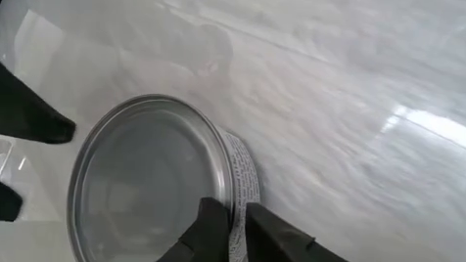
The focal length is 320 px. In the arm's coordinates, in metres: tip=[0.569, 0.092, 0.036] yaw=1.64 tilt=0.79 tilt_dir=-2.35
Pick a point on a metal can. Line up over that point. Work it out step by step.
Metal can: pixel (161, 159)
Going straight down, the gripper lands at: (276, 215)
Error right in the image ≈ -0.034 m
Error up in the image ≈ 0.022 m
Image right, in the arm's axes = (cos(yaw), sin(yaw)) = (cos(1.64), sin(1.64)) = (-0.069, 0.998)
Image up, in the arm's axes = (-sin(yaw), cos(yaw)) = (-0.998, -0.069)
Move = error right × image right + error up × image up = -0.034 × (-0.069, 0.998) + 0.022 × (-0.998, -0.069) = (-0.020, -0.035) m
Target = tip + move = (0.569, 0.092) + (-0.020, -0.035) = (0.549, 0.057) m
Distance to move = √((-0.020)² + (-0.035)²) = 0.040 m
Already lined up (within 0.02 m)? 0.040 ≥ 0.02, so no
